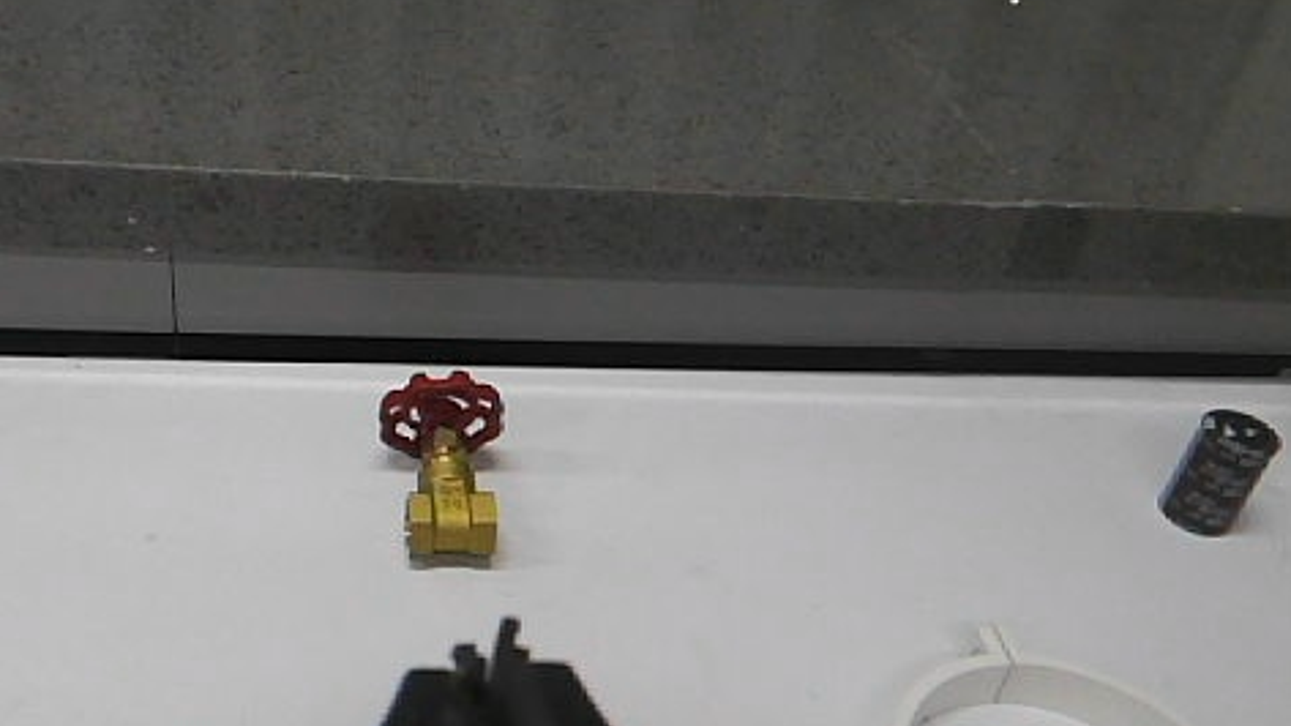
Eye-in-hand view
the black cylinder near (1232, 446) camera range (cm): 55.0
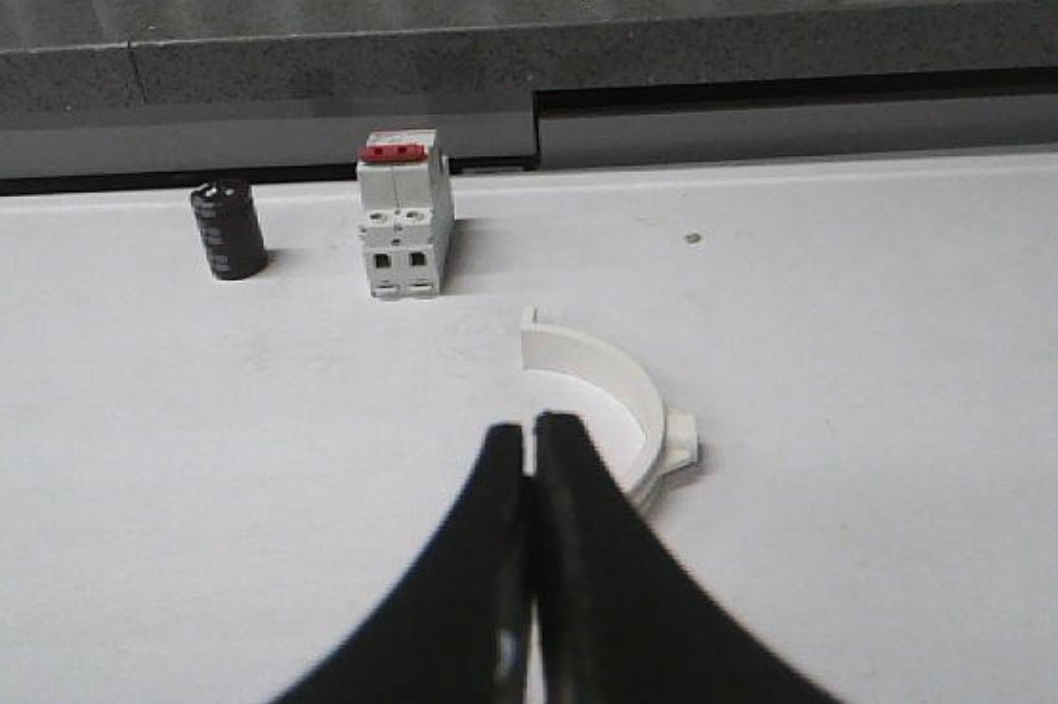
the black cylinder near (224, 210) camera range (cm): 46.9
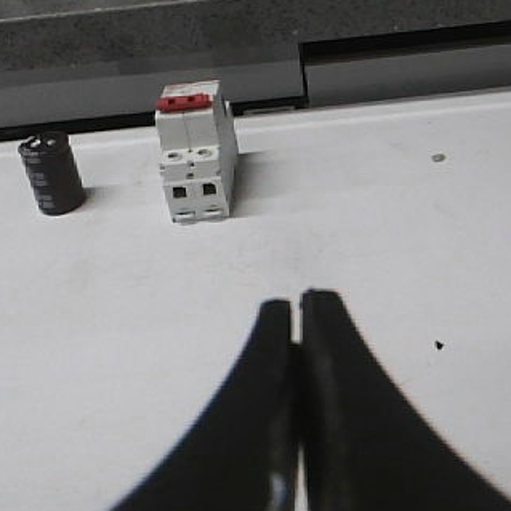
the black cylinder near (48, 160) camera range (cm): 47.5
